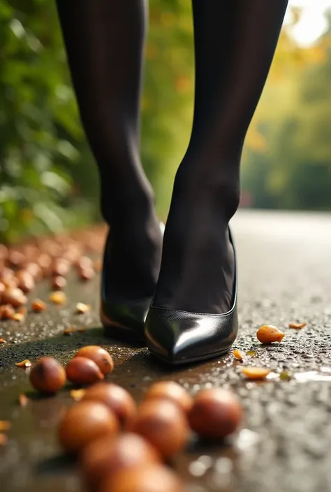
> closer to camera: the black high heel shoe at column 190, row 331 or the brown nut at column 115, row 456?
brown nut
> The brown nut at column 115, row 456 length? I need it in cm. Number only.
4.2
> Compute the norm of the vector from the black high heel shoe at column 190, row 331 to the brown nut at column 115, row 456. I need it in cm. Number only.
22.2
